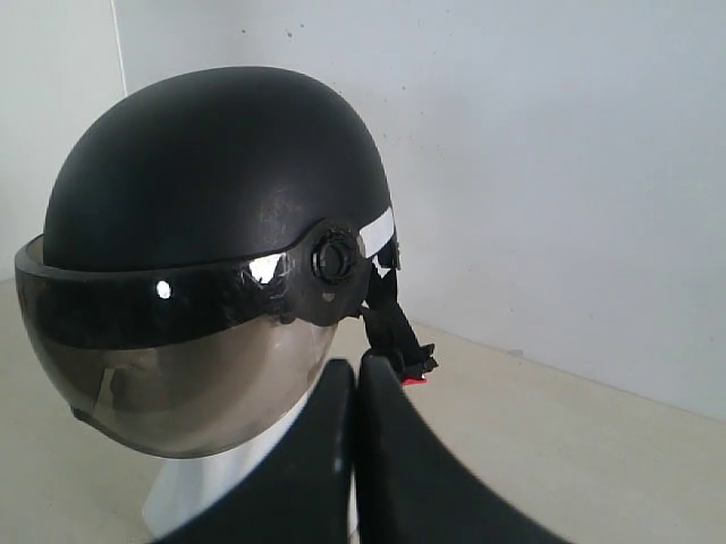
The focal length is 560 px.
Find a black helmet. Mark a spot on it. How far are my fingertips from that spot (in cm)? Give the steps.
Where the fingertips would meet: pixel (358, 396), depth ≈ 12.0 cm
Black helmet: pixel (218, 229), depth ≈ 29.8 cm
Ahead = object depth − fingertip depth = 29.8 − 12.0 = 17.8 cm
Right of the fingertips ≈ -7.6 cm
Down from the fingertips ≈ -4.2 cm
Straight-line distance = √(ahead² + right² + down²) = √(17.8² + (-7.6)² + (-4.2)²) = 19.8 cm
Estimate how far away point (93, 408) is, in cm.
32.4
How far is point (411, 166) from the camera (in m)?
0.795
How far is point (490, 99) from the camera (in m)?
0.695
